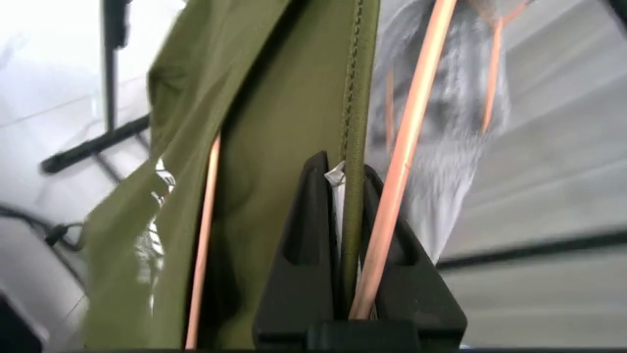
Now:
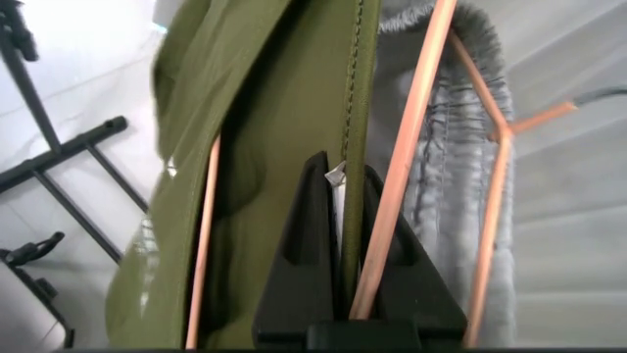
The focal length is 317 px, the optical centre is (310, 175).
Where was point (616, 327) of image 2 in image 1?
[597, 283]
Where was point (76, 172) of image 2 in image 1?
[125, 154]
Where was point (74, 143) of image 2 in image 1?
[124, 130]
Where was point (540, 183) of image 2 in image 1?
[527, 157]
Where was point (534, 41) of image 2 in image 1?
[517, 39]
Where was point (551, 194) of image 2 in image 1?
[536, 166]
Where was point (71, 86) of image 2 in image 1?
[120, 82]
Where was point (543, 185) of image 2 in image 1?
[530, 159]
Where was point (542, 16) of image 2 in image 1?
[522, 19]
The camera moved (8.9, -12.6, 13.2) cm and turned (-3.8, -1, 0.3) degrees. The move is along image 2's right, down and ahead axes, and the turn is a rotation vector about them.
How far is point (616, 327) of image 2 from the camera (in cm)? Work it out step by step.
In image 1: (597, 283)
Lens distortion: too large to triangulate
Depth by eye ≈ 75.7 cm
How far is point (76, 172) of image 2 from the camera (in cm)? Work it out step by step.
In image 1: (125, 154)
Lens distortion: small
Without the rotation = (125, 154) rotated by (3.8, 1, -0.3) degrees = (131, 134)
Parallax in x = 131 - 76 = 55 px
Pixels from centre = 131 - 310 = -179 px
Depth = (focal length × move right - pixels from centre × move ahead) / parallax = (317 × 8.9 - (-179) × 13.2) / 55 = (2821.3 - (-2362.8)) / 55 = 5184.1 / 55 = 94.3 cm
